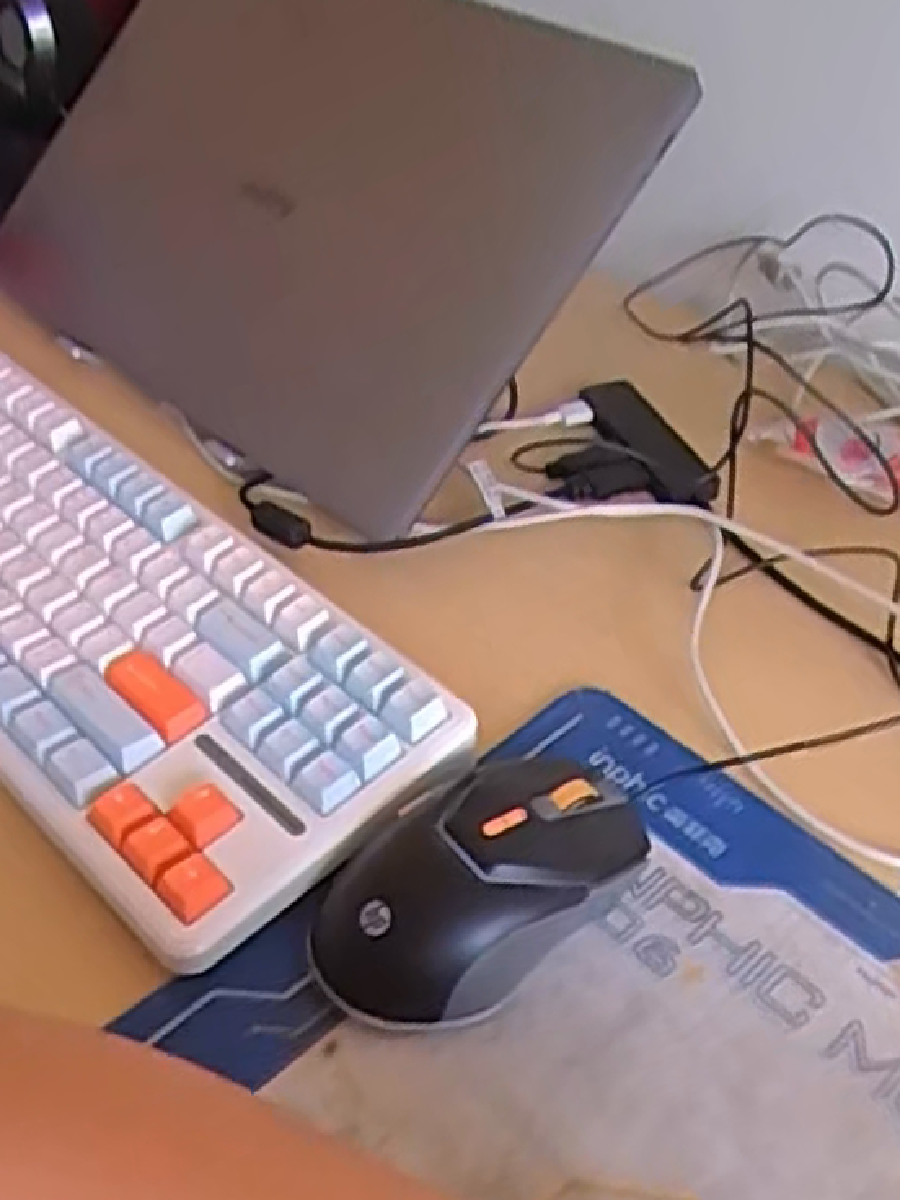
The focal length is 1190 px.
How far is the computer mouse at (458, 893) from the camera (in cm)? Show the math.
Edge pixels: (337, 1006), (600, 774)
True size ≈ 11.3 cm
Size in the image = √((600 − 337)² + (1006 − 774)²) = 351 px
Depth = focal length × true size ÷ size in the image = 1190 × 11.3 ÷ 351 = 38.3 cm
